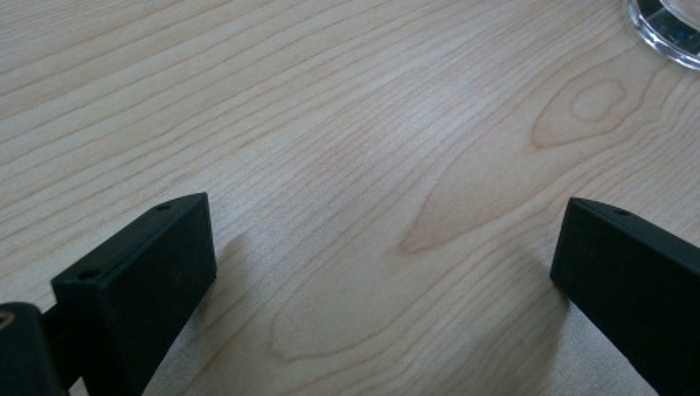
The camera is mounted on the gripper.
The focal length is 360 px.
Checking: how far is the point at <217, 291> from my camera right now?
It's about 0.095 metres away.
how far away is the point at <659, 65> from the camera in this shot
Approximately 0.130 metres.
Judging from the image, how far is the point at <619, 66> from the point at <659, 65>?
It comes to 0.015 metres.
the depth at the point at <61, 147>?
Roughly 0.114 metres.
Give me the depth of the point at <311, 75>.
0.128 metres or so.
